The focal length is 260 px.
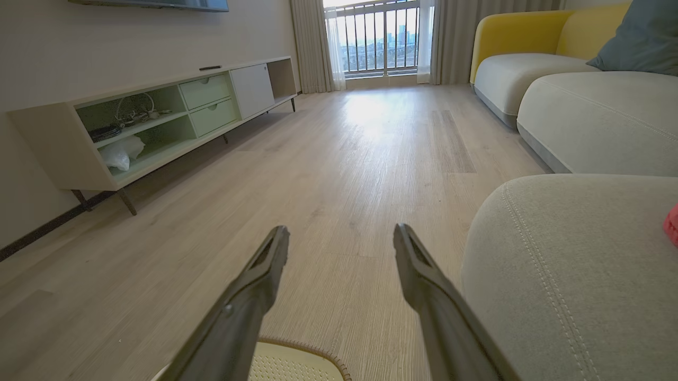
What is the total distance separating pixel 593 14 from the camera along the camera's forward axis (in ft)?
5.17

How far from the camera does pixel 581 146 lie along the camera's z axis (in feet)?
2.69

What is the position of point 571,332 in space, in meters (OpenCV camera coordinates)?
(0.193, 0.117, 0.209)

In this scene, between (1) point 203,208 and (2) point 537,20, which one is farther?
(2) point 537,20

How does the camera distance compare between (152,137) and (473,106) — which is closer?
(152,137)

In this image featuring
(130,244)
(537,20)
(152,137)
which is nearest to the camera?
(130,244)

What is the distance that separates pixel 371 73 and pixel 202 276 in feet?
11.07

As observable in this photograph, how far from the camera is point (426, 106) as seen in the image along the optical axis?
226.1cm

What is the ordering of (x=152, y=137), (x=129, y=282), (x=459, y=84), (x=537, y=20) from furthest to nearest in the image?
1. (x=459, y=84)
2. (x=537, y=20)
3. (x=152, y=137)
4. (x=129, y=282)

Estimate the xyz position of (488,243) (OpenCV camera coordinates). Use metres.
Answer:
(0.222, 0.078, 0.385)

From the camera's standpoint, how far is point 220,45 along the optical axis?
6.737ft

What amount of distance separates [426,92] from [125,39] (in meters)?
2.53

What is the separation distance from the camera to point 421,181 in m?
1.15

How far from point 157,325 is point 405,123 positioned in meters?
1.78

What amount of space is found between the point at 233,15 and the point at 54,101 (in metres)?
1.58

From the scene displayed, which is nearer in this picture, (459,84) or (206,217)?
(206,217)

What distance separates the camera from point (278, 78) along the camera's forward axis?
229.9cm

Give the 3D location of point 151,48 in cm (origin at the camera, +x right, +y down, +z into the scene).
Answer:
(-110.3, -84.3, 150.5)

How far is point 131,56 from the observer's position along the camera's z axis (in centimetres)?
140.5

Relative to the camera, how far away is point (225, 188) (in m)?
1.32

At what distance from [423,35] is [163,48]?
2.82m

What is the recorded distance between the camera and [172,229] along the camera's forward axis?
104.2 cm

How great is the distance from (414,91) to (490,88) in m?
1.13
